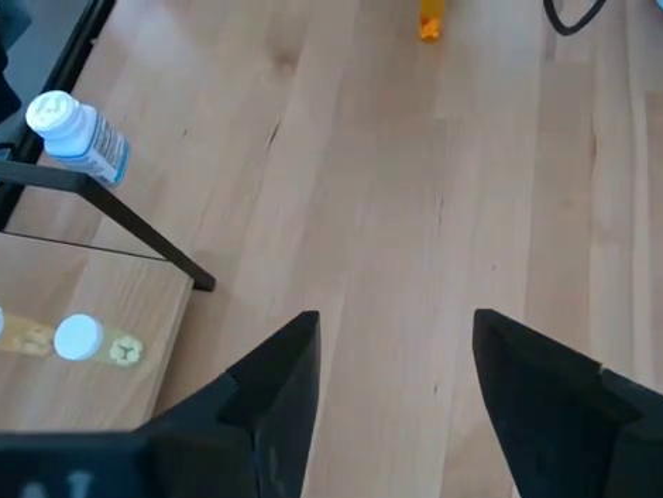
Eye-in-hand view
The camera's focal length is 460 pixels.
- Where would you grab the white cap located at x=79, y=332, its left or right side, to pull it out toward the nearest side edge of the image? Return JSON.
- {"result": "left"}
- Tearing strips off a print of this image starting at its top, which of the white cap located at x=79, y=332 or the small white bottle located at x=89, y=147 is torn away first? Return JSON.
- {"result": "the small white bottle"}
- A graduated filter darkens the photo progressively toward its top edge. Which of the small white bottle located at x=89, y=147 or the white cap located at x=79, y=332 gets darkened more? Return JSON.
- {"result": "the small white bottle"}
